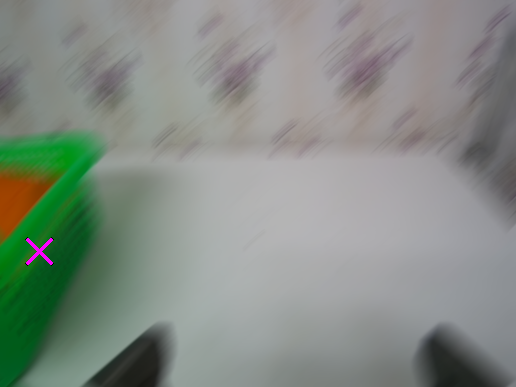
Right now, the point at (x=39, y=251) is 23.0 centimeters from the gripper tips.
